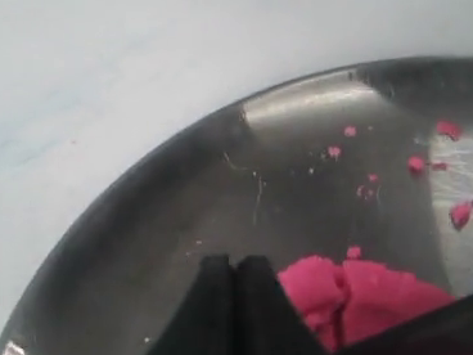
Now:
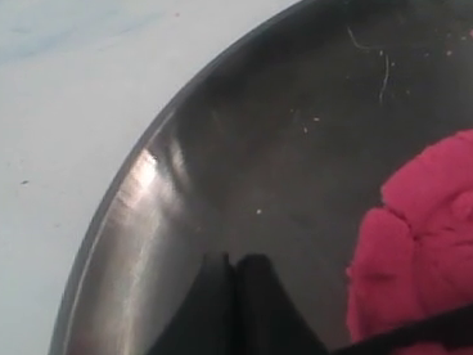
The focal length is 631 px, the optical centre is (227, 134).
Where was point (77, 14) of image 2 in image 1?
out of view
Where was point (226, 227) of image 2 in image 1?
out of view
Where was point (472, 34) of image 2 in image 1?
[330, 151]
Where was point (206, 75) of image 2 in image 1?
[96, 208]
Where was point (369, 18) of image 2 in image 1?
[243, 142]
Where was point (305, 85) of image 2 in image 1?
[188, 209]
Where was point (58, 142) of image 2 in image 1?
out of view
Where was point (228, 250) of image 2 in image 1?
out of view
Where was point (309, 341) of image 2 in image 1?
on the gripper
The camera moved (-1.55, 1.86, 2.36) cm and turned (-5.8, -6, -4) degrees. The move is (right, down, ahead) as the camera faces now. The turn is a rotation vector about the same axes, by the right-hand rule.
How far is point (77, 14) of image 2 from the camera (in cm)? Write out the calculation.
Same point in image 1: out of view, so can't triangulate
Depth by eye ≈ 24.8 cm
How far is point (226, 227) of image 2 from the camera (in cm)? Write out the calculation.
Same point in image 1: out of view, so can't triangulate
Depth by eye ≈ 16.8 cm
